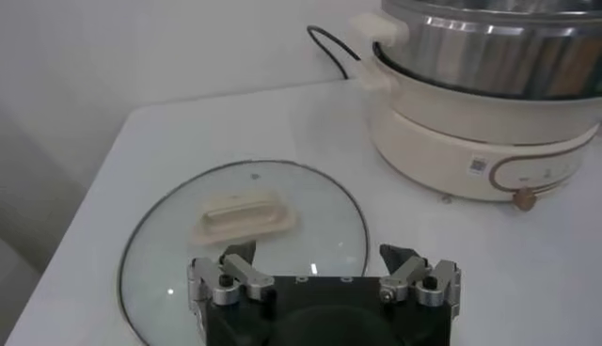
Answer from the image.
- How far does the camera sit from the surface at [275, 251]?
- Roughly 34.5 cm from the viewpoint.
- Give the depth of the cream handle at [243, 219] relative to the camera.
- Roughly 33.7 cm.
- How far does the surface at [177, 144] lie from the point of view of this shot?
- 52.0 cm, roughly.
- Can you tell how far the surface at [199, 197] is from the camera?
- Looks like 41.2 cm.
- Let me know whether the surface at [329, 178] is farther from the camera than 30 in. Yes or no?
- no
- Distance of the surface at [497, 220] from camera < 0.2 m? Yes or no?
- no
